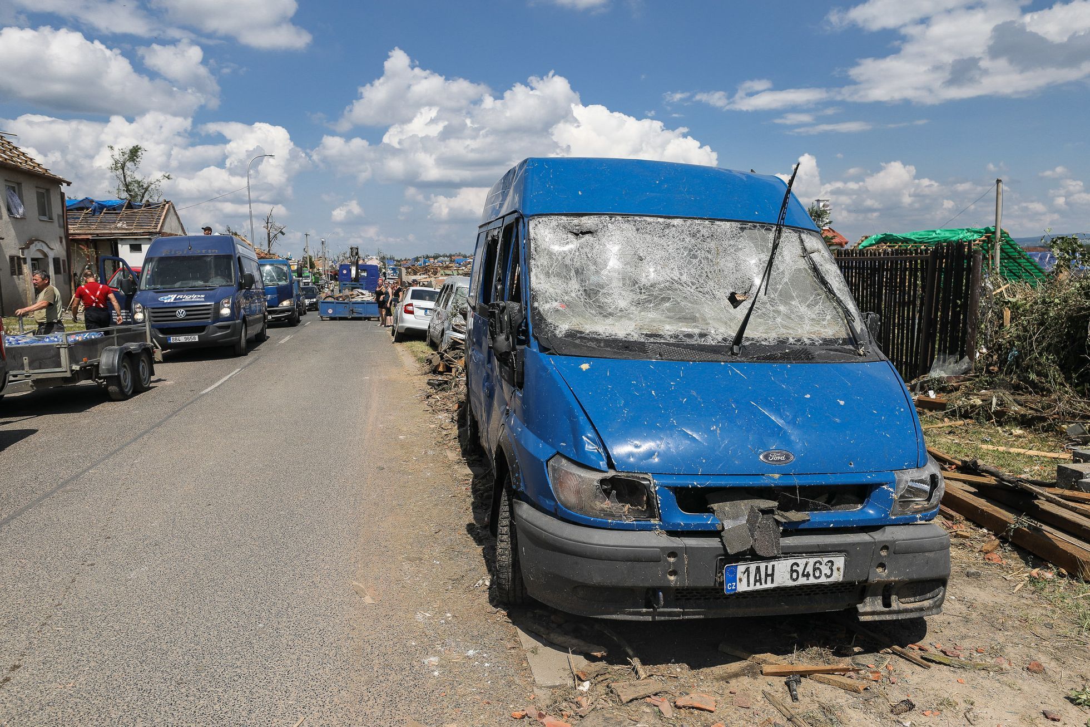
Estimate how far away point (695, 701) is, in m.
3.12
